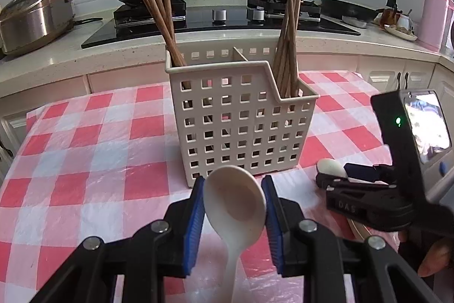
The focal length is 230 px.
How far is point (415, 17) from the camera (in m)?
0.89
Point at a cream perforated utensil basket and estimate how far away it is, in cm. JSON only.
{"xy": [232, 116], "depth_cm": 21.3}
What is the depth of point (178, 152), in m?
0.31
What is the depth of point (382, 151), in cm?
31.8
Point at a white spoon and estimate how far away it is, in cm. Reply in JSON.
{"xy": [234, 198], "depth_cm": 11.2}
